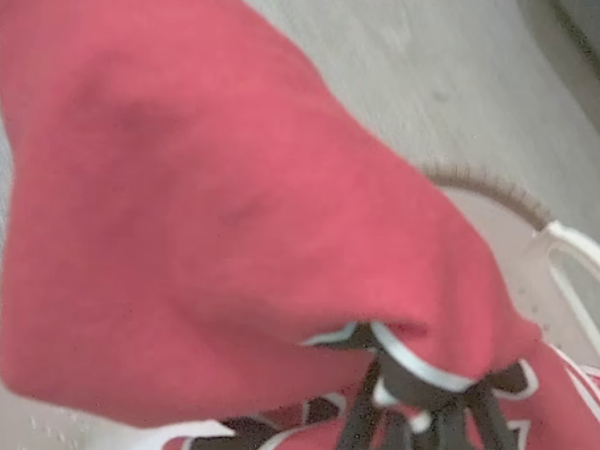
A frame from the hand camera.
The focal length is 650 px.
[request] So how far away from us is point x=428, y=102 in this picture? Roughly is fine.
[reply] 58 cm
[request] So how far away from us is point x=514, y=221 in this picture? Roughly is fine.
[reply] 34 cm
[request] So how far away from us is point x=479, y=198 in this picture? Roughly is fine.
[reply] 34 cm
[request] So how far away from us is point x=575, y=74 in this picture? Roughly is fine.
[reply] 59 cm
